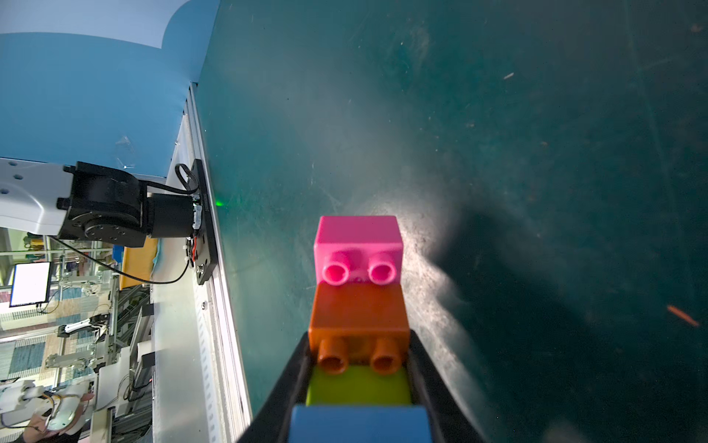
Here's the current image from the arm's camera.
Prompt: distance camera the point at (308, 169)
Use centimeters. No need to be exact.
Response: 20

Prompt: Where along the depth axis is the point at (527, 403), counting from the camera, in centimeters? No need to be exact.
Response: 9

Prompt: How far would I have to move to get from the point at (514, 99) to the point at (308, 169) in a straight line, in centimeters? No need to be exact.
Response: 14

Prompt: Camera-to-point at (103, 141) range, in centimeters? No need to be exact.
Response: 52

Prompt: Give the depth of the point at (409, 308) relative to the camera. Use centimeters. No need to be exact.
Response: 13

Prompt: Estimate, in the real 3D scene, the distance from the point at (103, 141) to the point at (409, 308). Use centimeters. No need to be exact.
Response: 70

